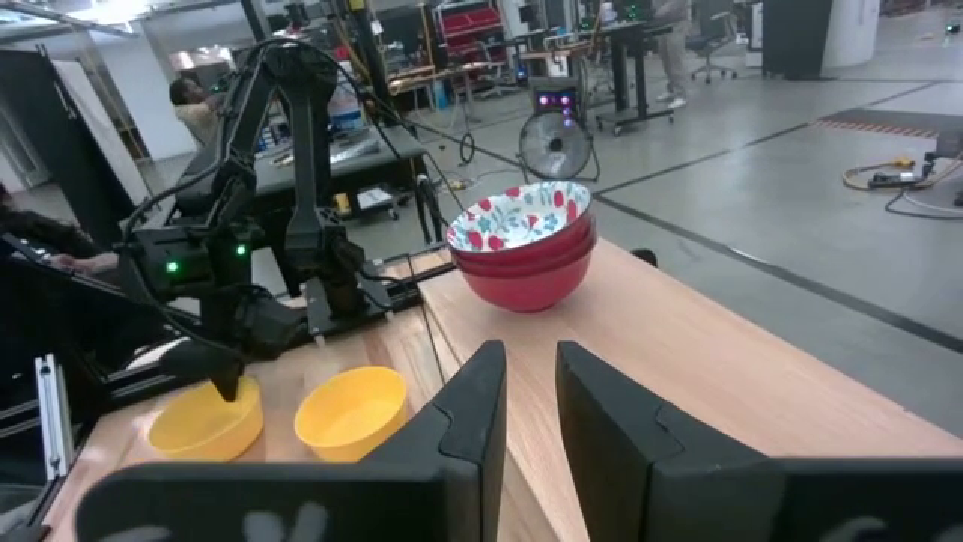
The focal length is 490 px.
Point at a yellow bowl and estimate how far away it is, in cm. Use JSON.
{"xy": [352, 413], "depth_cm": 54.9}
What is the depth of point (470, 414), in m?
0.070
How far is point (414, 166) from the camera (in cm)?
120.3
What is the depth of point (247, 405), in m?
0.565
